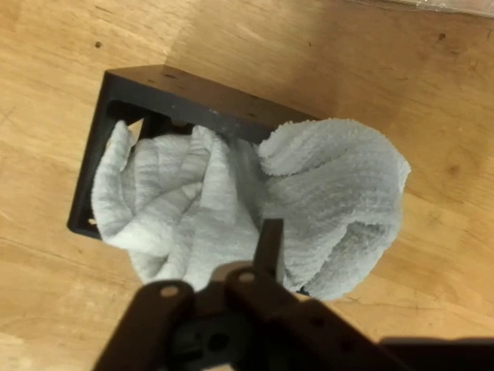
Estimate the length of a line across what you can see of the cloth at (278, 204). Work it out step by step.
Physical size ≈ 14.4 cm
Edge pixels: (91, 189), (401, 215)
Size in pixels = √((401 - 91)² + (215 - 189)²) = 311 px
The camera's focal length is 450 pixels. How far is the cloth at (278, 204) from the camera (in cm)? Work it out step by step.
Distance from the camera = focal length · physical size / size in pixels = 450 · 14.4 / 311 = 20.8 cm
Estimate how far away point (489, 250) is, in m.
0.395
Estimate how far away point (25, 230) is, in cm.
34.3
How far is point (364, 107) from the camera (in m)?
0.349
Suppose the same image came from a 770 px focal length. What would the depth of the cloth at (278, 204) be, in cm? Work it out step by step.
Distance from the camera = focal length · physical size / size in pixels = 770 · 14.4 / 311 = 35.7 cm
